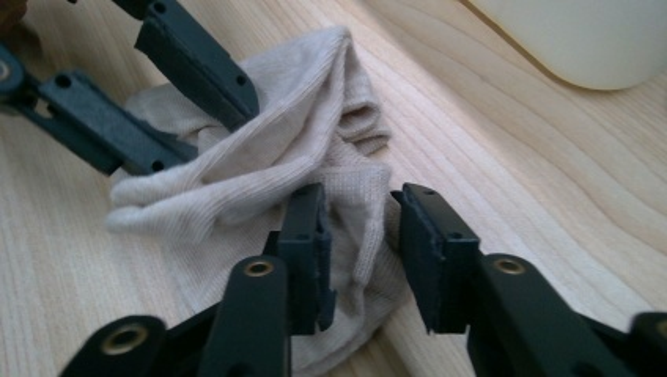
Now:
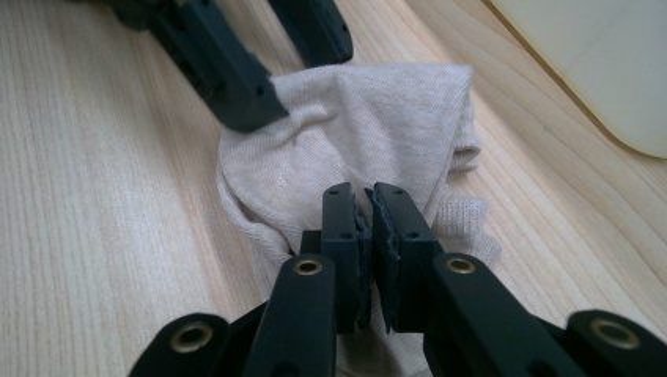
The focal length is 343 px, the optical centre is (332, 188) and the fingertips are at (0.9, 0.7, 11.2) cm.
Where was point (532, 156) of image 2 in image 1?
[468, 110]
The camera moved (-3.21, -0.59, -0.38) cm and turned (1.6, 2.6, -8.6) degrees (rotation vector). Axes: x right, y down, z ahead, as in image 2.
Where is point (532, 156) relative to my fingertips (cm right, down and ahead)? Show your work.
In image 1: (468, 110)
Lens distortion: small
Corrected for the turn = (468, 110) rotated by (-1.6, -2.6, 8.6) degrees = (459, 141)
Parallax in x = 459 - 532 = -73 px
Pixels from centre = 459 - 332 = 127 px
Depth = (focal length · move right - pixels from centre · move ahead) / parallax = (343 · (-3.21) - 127 · (-0.38)) / (-73) = (-1101.03 - (-48.26)) / (-73) = -1052.77 / (-73) = 14.4 cm
Right of the camera = (x - centre x) · depth / focal length = (532 - 332) · 14.4 / 343 = 8.4 cm
Down from the camera = (y - centre y) · depth / focal length = (156 - 188) · 14.4 / 343 = -1.3 cm
Offset = (right, down, depth) - fingertips = (8.4, -1.3, 14.4) - (0.9, 0.7, 11.2) = (7.5, -2.0, 3.2) cm
Between the fingers? no
